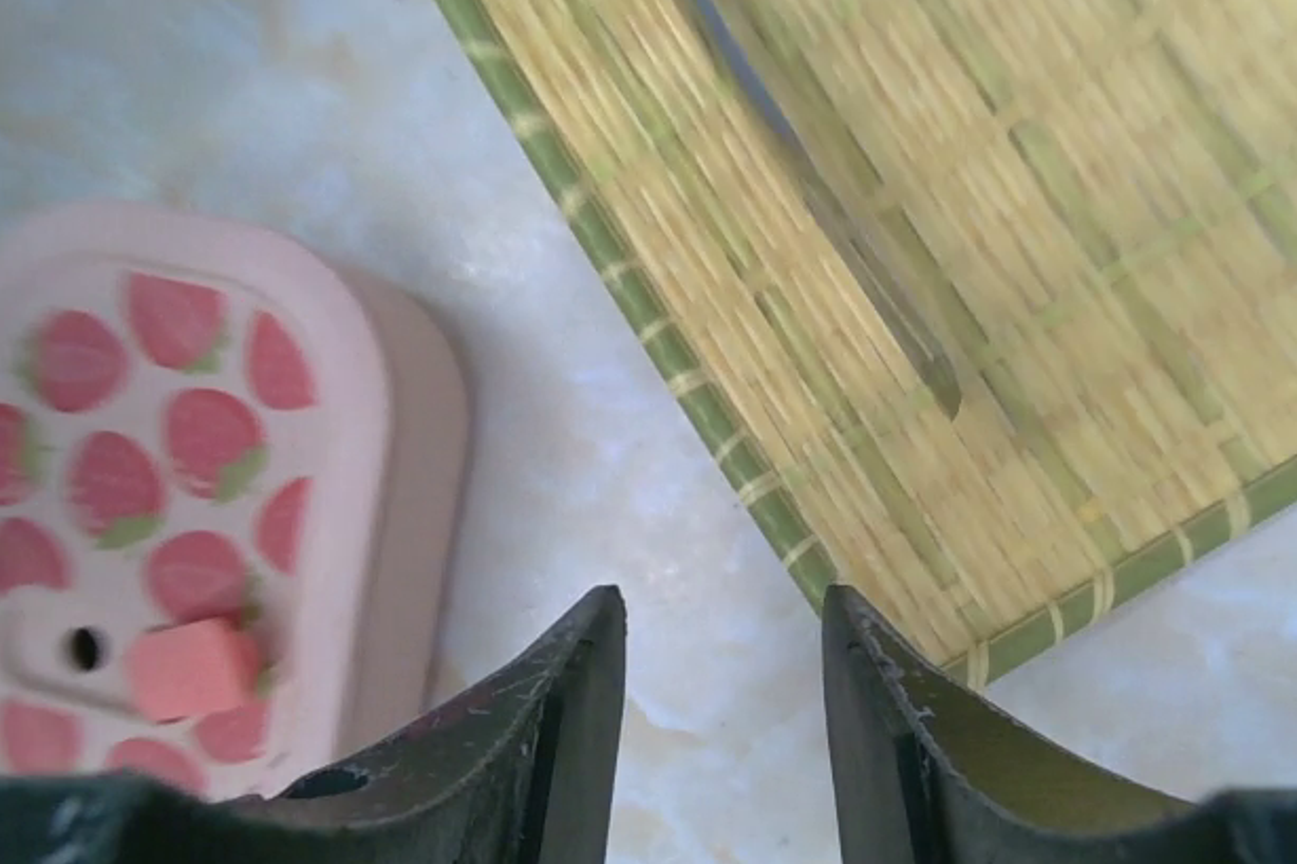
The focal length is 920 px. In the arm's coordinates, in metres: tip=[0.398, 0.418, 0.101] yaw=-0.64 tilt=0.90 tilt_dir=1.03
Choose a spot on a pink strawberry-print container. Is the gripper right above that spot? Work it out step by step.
Pink strawberry-print container: pixel (197, 461)
Where the gripper would land: (768, 569)
Error right in the picture ≈ -0.112 m
Error up in the picture ≈ 0.023 m
Picture right, in the arm's axes = (cos(yaw), sin(yaw)) = (cos(-0.64), sin(-0.64)) = (0.802, -0.597)
Picture up, in the arm's axes = (-sin(yaw), cos(yaw)) = (0.597, 0.802)
Move = error right × picture right + error up × picture up = -0.112 × (0.802, -0.597) + 0.023 × (0.597, 0.802) = (-0.076, 0.085) m
Target = tip + move = (0.398, 0.418) + (-0.076, 0.085) = (0.322, 0.503) m
Distance to move = √((-0.076)² + 0.085²) = 0.114 m
Lined up (within 0.02 m)? 0.114 ≥ 0.02, so no
